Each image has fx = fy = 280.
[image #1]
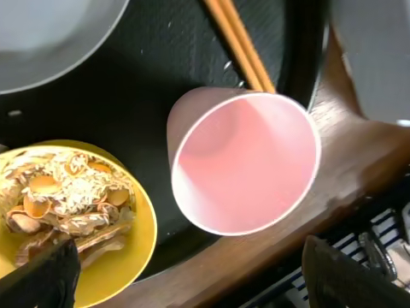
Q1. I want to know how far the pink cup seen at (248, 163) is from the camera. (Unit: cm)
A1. 19.0 cm.

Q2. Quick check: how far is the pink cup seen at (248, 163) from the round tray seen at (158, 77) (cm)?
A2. 8.6 cm.

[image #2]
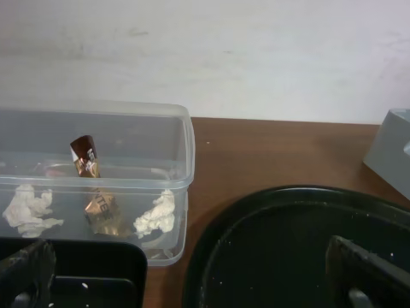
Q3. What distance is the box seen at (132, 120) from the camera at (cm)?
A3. 39.2 cm.

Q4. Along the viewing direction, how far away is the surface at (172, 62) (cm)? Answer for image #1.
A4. 19.3 cm.

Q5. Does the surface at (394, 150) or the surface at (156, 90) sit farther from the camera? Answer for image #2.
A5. The surface at (156, 90).

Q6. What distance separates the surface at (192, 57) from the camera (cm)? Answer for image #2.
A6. 56.9 cm.

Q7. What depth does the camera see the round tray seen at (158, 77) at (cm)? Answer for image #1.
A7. 19.5 cm.

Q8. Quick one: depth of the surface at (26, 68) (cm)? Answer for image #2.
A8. 53.4 cm.

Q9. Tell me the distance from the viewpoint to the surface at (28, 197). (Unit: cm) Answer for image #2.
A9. 22.7 cm.

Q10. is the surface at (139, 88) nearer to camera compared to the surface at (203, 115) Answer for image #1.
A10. No.

